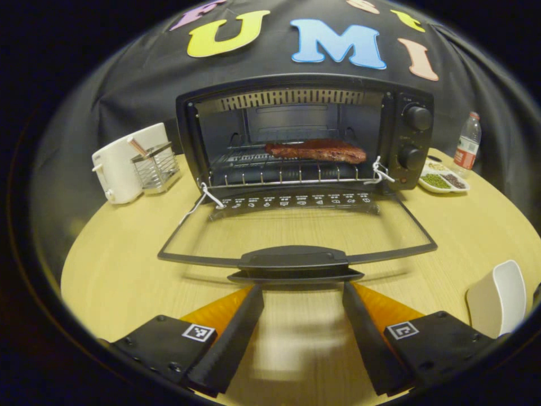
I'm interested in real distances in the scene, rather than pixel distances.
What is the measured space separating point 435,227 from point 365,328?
0.217 m

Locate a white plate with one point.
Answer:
[499, 298]

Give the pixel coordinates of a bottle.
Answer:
(468, 144)

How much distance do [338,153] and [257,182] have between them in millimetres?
121

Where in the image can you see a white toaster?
(122, 162)

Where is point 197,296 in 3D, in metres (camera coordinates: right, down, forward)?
(-0.079, 0.105, 0.149)

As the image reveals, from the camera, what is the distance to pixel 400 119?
15.7 centimetres

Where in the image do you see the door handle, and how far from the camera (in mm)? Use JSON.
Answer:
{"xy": [292, 260], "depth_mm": 132}

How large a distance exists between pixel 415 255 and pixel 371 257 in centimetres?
9.3

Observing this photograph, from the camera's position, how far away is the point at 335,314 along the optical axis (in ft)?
0.382

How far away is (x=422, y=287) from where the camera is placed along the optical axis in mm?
110

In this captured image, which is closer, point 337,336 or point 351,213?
point 337,336

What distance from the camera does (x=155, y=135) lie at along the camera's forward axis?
39.6cm

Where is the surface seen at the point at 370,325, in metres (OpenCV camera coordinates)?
(0.050, 0.076, 0.064)

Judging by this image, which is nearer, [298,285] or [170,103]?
[298,285]

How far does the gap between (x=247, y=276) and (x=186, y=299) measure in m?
0.081

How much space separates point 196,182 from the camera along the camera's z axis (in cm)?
26.4

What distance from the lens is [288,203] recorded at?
0.252 m

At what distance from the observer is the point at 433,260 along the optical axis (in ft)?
0.434

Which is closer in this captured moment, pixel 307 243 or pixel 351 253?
pixel 351 253

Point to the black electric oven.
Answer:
(304,132)

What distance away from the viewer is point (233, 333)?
0.072 m

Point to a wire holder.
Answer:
[156,166]
